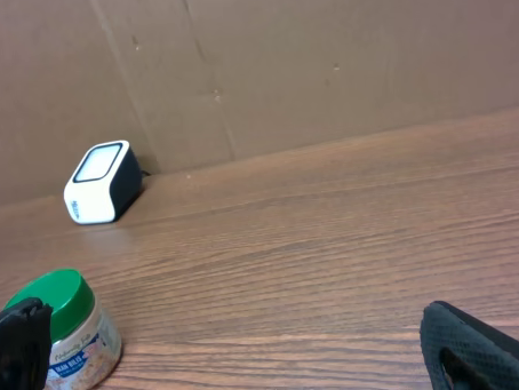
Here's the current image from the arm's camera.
1. how far do I still have to push forward to be even with the jar at (84, 333)
141 mm.
2. left or right to line up w/ the jar at (84, 333)?
Left.
